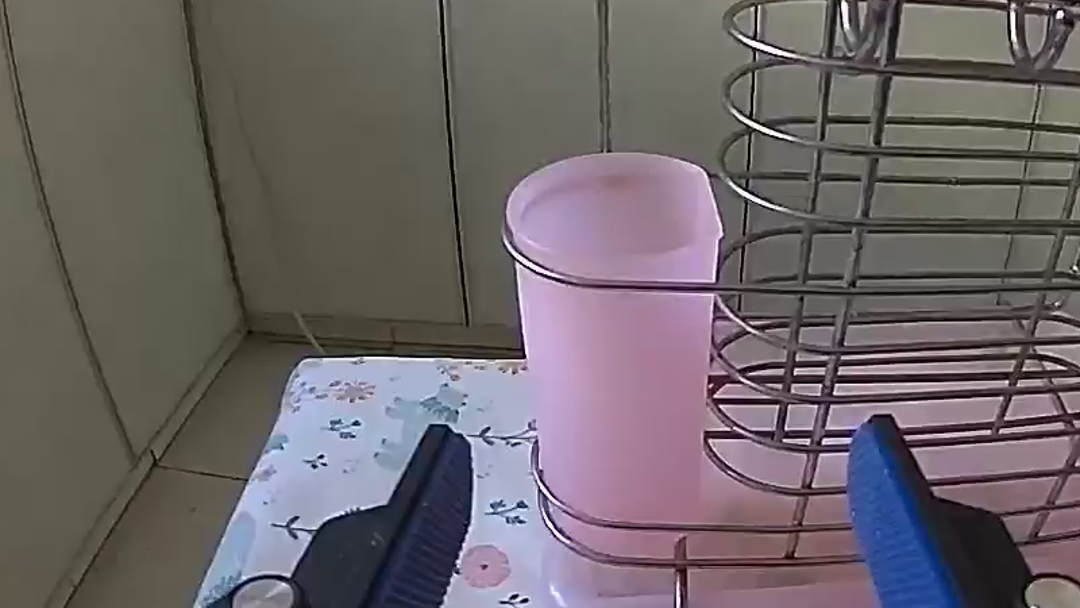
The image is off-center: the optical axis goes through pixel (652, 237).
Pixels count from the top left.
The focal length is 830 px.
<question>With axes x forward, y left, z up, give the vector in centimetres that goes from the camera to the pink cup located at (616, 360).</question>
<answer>(22.6, 1.2, -3.7)</answer>
